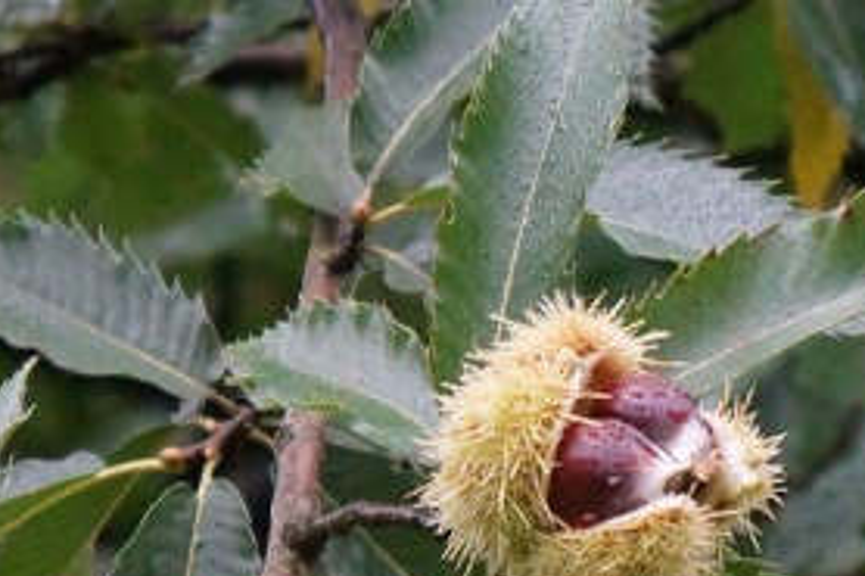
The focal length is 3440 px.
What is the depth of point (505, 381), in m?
0.65
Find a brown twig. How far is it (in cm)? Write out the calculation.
Pixel: (359, 518)
Endpoints: (287, 537), (430, 512)
Size in pixels = √((430 - 287)² + (537 - 512)²) = 145 px
True size ≈ 3.0 cm
Depth = focal length × true size / size in pixels = 3440 × 3.0 / 145 = 71.2 cm
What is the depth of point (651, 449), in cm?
63.2
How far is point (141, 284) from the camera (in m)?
0.81
